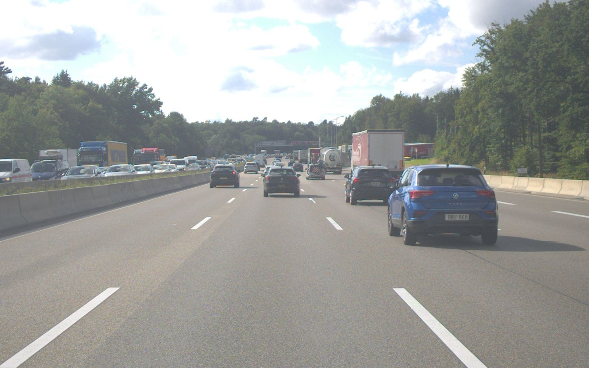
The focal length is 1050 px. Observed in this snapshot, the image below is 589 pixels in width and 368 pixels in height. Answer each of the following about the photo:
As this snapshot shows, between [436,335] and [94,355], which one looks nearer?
[94,355]

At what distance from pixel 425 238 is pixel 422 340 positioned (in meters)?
9.42

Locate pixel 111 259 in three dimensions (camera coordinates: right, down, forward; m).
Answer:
(-2.95, 1.28, 17.11)

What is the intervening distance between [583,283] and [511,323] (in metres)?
3.94

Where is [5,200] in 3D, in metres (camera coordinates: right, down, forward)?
(-6.63, 0.46, 24.25)

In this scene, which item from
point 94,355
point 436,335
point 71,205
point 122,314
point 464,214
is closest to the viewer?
point 94,355

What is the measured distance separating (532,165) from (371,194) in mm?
25256

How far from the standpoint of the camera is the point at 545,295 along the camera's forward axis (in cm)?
1244

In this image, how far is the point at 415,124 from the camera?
234ft

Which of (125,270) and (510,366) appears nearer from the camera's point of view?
(510,366)

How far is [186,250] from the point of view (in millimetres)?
18732

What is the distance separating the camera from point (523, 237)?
2255 centimetres

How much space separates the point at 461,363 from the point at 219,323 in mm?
2841

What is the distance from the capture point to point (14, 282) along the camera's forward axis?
13.7m

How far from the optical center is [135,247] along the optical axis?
19.3m

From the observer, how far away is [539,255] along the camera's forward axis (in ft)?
59.2

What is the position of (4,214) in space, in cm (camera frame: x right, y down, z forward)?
(-654, 77, 2386)

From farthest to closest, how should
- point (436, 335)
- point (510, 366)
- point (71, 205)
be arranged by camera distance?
point (71, 205) → point (436, 335) → point (510, 366)

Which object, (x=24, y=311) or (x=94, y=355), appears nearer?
(x=94, y=355)

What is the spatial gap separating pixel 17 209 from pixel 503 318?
55.3 ft

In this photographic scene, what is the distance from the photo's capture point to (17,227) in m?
24.2

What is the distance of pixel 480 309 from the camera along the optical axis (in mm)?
11304

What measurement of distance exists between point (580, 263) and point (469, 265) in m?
1.93
